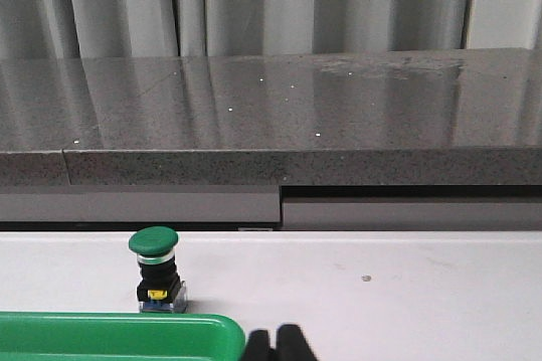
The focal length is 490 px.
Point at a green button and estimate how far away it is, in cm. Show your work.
Position in the image: (156, 240)
Endpoints: (129, 241), (177, 241)
Size in the image = 177 - 129 = 48 px
Actual size ≈ 3.7 cm
Depth = focal length · actual size / size in the image = 490 · 3.7 / 48 = 37.8 cm
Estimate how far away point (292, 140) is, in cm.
51.7
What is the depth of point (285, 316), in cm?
41.5
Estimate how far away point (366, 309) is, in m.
0.420
